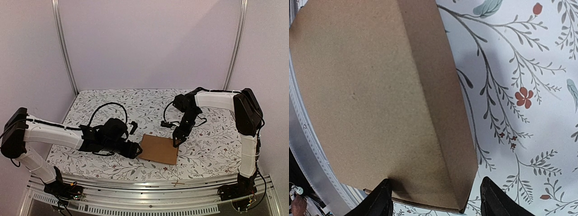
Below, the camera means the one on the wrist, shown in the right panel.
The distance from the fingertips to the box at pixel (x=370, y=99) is 6.8 cm.
